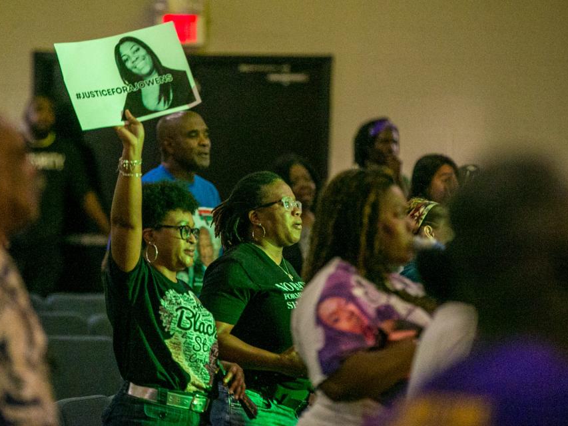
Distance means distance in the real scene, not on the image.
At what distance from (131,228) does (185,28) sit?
11.0 m

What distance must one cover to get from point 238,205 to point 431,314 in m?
2.39

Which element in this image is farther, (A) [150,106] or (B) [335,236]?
(A) [150,106]

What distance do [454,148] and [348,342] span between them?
40.5 feet

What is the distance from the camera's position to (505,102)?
53.1 ft

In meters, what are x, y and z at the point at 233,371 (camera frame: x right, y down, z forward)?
(-0.16, 0.49, 5.76)

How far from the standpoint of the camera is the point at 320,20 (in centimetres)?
1628

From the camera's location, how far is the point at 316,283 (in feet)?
13.5

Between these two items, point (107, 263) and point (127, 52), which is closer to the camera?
point (107, 263)

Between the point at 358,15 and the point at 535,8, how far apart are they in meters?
1.52

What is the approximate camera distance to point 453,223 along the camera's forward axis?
281 centimetres

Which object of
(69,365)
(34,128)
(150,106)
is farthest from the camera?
(34,128)

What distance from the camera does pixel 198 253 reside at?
827 cm

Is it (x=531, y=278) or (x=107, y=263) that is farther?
(x=107, y=263)

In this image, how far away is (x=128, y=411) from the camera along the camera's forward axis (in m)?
5.46

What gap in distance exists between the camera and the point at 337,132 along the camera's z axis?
16.4 metres

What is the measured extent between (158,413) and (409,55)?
36.3ft

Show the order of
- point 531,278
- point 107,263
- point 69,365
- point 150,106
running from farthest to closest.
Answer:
1. point 69,365
2. point 150,106
3. point 107,263
4. point 531,278

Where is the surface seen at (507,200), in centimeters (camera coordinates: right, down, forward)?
(32, -2, 265)

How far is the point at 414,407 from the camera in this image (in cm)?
266

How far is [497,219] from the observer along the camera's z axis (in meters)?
2.66

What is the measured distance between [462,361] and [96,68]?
4161mm

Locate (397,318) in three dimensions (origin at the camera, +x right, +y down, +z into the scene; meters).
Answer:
(0.25, 0.23, 4.09)
